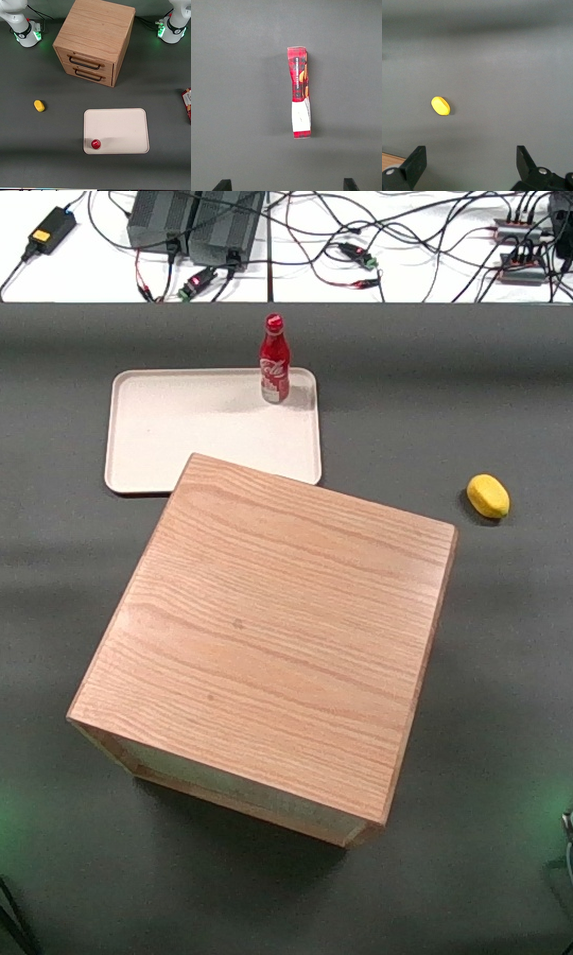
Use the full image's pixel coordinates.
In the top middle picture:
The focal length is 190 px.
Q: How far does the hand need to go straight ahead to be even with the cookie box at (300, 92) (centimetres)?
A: Around 29.5 centimetres to go.
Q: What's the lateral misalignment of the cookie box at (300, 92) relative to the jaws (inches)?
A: My estimate is 0.5 inches right.
